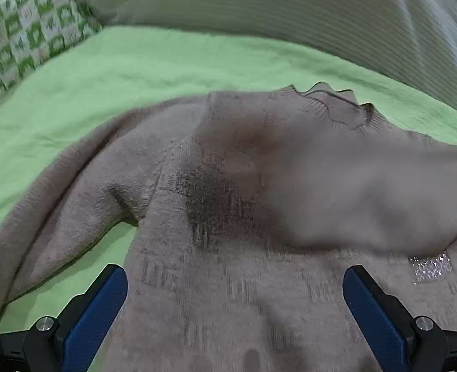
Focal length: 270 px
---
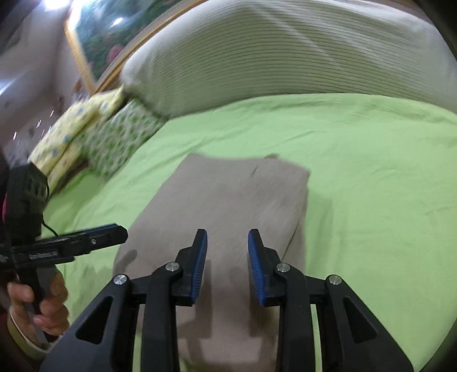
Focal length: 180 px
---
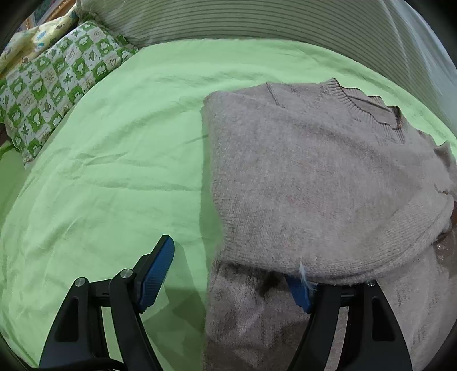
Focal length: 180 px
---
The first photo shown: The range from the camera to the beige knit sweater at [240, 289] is 18.8 cm.
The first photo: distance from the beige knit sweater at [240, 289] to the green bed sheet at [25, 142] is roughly 29.6 cm
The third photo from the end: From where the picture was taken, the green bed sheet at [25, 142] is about 25.3 cm away.
